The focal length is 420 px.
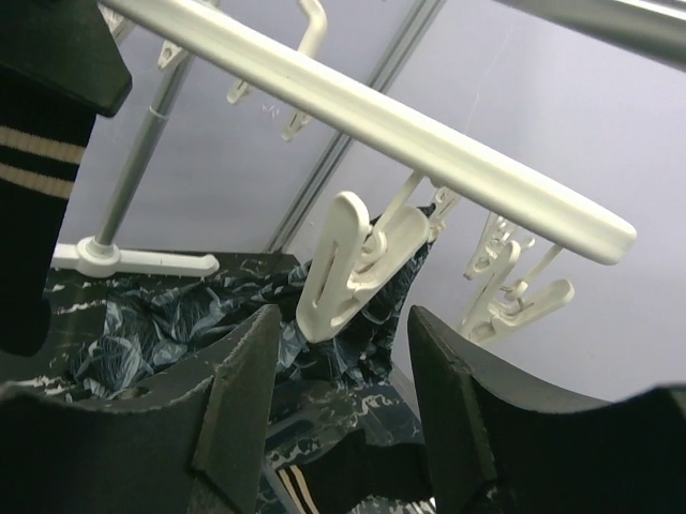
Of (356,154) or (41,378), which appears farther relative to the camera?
(356,154)

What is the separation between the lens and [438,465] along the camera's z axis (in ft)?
0.33

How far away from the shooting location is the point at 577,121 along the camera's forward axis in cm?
57.8

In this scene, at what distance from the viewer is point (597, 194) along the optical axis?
1.843 feet

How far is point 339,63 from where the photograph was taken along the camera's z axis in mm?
725

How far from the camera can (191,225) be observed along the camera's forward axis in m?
0.76

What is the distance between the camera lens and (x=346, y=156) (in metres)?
0.85

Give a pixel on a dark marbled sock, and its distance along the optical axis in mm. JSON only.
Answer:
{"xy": [151, 322], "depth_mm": 561}

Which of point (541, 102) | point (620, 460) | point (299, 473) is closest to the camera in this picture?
point (620, 460)

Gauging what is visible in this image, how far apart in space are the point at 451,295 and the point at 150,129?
0.52 meters

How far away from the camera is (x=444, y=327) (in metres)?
0.12

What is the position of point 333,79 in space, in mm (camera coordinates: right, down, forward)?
(-4, -58, 134)

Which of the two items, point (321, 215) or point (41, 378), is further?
point (321, 215)

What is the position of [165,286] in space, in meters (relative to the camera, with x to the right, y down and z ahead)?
(-0.281, 0.038, 0.647)

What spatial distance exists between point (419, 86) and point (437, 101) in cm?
5.1

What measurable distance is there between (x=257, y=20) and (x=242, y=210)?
33.8 centimetres

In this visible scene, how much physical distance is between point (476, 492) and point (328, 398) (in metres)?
0.61

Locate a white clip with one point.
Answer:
(348,269)

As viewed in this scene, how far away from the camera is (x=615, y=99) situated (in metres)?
0.55
